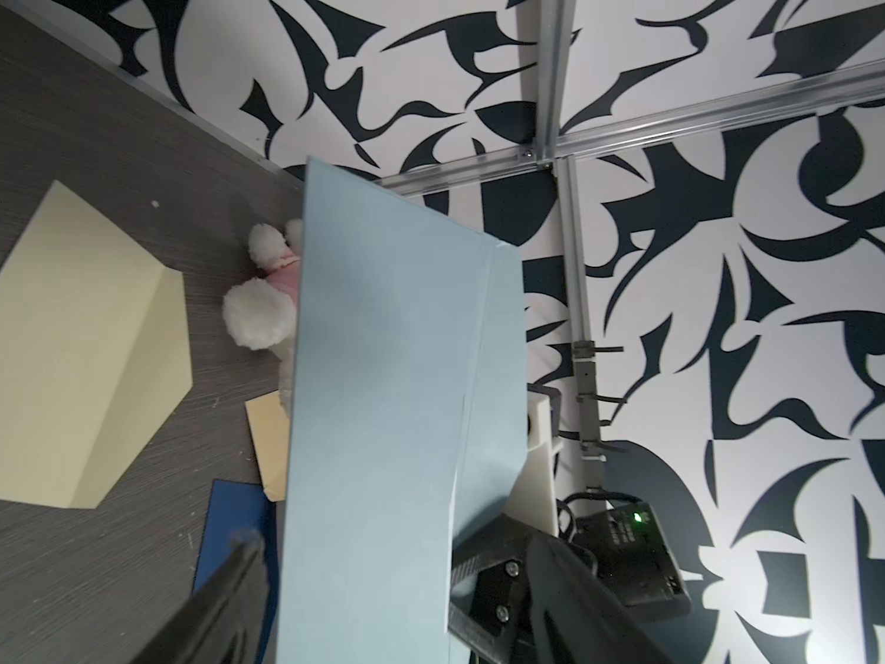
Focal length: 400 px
Operator: How far is the paper at (65, 377) displaced sideways from the gripper fingers? Tell me briefly.
Robot: Looks like 25.8 cm left.
Operator: Is the paper at (65, 377) still farther away than 9.3 cm along the line the tool tip is pointing?
Robot: Yes.
